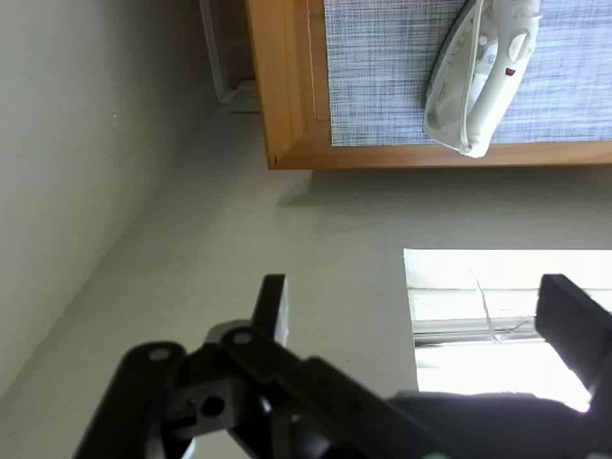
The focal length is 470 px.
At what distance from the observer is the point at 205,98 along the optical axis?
1201 millimetres

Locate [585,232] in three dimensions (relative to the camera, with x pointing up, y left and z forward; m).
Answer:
(-0.004, -0.428, 0.699)

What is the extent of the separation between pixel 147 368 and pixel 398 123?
0.66m

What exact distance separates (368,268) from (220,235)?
257 mm

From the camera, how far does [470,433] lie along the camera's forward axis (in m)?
0.09

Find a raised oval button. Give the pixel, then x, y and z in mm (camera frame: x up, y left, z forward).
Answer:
(517, 46), at (203, -234, 508)

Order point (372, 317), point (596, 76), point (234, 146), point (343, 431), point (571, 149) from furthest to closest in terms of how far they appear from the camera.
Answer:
point (234, 146) → point (571, 149) → point (596, 76) → point (372, 317) → point (343, 431)

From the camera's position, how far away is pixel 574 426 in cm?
8.0

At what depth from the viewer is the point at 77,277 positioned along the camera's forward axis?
0.69 m

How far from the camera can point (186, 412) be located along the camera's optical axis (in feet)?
0.37

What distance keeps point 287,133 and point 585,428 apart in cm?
68.8

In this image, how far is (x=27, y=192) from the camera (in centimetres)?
59.9

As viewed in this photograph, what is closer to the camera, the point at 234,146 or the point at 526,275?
the point at 526,275

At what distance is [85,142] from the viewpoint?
2.349ft

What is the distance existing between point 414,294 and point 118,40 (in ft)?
2.10

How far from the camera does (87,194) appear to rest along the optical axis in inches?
28.24

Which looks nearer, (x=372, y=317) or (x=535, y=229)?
(x=372, y=317)

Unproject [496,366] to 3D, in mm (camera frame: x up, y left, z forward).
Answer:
(-174, -243, 585)
